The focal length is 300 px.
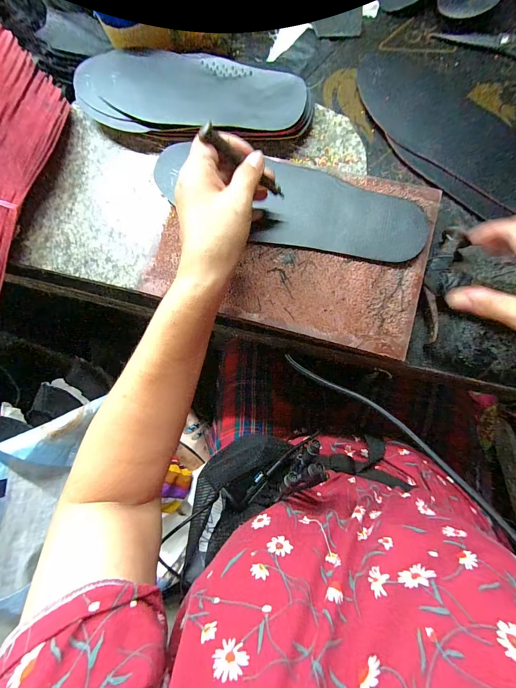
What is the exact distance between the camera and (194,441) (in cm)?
53.6

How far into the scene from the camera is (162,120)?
0.323 metres

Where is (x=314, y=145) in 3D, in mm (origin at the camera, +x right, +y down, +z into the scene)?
(65, -230, 345)

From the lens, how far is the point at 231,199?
0.227 m

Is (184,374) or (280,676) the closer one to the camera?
(280,676)

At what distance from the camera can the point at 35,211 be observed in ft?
1.195

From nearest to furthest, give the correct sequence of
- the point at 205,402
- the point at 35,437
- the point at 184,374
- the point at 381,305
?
the point at 184,374, the point at 381,305, the point at 35,437, the point at 205,402

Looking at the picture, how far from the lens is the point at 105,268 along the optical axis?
346mm

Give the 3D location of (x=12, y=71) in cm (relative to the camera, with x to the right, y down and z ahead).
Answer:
(-28.3, -31.3, 34.2)

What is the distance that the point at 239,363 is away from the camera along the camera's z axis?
55.9 centimetres

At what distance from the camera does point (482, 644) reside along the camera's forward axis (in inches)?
6.43

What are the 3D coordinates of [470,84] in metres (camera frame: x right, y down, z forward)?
(0.255, -0.312, 0.356)

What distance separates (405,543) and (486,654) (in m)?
0.068

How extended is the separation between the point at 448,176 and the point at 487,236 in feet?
0.406

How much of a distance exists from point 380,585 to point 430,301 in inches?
9.75

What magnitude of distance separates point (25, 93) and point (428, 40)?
49.4cm

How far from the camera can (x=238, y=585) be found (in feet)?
0.685

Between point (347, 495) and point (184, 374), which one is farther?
point (347, 495)

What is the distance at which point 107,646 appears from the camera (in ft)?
0.524

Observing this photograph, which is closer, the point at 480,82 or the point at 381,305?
the point at 381,305

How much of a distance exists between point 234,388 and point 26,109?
0.454 metres

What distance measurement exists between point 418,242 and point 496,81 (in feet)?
0.844

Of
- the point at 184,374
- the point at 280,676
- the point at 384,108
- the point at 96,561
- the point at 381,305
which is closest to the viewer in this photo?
the point at 280,676
